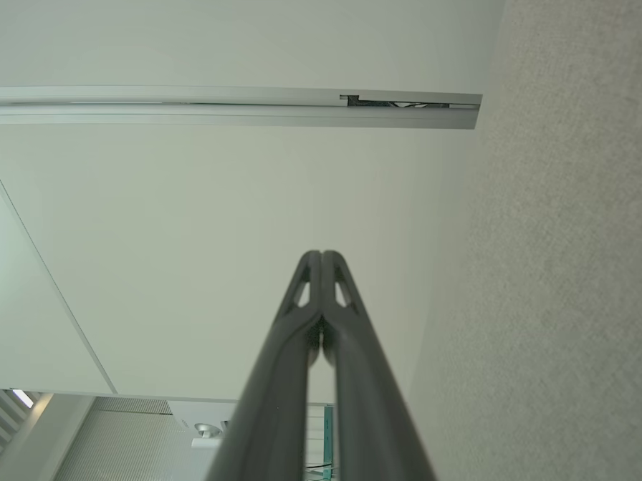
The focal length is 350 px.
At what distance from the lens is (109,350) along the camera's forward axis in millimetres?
1117

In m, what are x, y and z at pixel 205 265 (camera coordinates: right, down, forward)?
(-0.292, 0.062, 0.888)

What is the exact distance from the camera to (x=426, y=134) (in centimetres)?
66.2

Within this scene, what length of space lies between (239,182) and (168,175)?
0.501ft

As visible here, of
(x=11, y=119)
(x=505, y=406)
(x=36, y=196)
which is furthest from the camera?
(x=36, y=196)

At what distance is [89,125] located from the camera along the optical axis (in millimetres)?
693

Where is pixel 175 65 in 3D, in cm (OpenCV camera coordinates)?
(-25.7, -31.1, 62.0)

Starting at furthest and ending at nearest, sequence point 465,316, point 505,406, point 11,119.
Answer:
point 11,119
point 465,316
point 505,406

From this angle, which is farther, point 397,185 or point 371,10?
point 397,185

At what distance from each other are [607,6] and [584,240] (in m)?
0.125

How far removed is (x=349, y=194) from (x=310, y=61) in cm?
26.6

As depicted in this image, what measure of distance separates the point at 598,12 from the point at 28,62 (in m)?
0.845

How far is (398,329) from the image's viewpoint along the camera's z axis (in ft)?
3.263

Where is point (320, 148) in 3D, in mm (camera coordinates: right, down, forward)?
(-1, -181, 691)

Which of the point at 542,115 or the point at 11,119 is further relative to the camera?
the point at 11,119

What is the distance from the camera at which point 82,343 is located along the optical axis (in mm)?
1109

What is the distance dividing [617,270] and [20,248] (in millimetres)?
1179

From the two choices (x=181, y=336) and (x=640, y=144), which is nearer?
(x=640, y=144)

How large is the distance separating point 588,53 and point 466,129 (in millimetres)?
486

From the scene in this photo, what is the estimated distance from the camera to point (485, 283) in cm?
31.2

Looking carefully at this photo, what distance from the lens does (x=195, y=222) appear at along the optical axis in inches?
32.10

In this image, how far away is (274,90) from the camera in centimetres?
63.3

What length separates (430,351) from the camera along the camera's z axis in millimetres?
488
